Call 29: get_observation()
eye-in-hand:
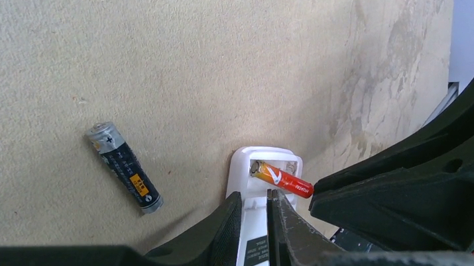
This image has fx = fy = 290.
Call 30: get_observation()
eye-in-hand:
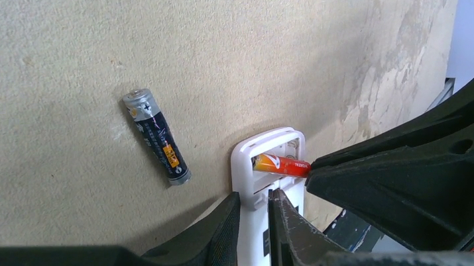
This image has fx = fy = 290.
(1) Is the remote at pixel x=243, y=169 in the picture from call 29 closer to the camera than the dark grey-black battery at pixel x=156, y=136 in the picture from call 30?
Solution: no
